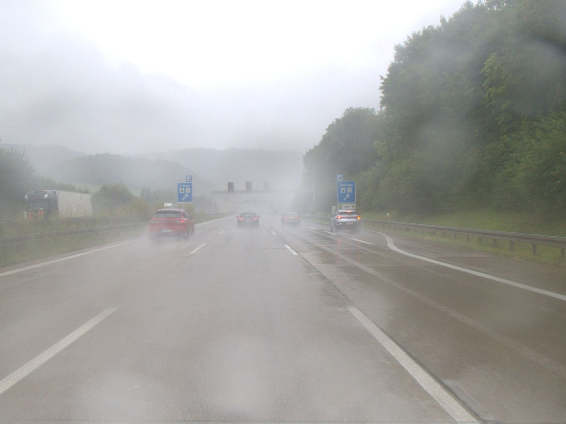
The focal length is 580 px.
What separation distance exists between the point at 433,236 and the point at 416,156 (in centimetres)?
1724

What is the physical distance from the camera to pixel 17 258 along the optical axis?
16729 millimetres

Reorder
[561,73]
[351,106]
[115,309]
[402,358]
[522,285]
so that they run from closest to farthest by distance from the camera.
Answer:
[402,358], [115,309], [522,285], [561,73], [351,106]

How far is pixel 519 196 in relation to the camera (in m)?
32.7

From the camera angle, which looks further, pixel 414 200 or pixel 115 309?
pixel 414 200

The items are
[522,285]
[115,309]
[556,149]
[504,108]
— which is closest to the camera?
[115,309]

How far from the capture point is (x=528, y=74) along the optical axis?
3858 cm

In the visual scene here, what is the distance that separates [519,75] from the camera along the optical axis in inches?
1556

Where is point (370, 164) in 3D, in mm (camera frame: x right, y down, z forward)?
(11557, -5952, 77283)

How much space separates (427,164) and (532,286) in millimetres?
37109

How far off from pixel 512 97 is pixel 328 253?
124 ft

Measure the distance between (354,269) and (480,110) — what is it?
3192 centimetres

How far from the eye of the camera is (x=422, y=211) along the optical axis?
5207 cm

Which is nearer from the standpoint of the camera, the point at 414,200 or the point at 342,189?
the point at 414,200

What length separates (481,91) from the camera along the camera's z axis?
48513 millimetres

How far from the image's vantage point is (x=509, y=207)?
3416 cm

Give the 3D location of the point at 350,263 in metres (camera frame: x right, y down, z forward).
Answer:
(8.99, 6.55, 77.63)

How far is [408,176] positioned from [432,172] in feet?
6.21

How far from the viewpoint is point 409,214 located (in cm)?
5427

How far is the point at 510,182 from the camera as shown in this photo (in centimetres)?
3311

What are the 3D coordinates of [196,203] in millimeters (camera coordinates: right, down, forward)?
(-11488, -1039, 76930)

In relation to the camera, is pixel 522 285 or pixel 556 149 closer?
pixel 522 285

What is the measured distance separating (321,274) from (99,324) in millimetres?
70609
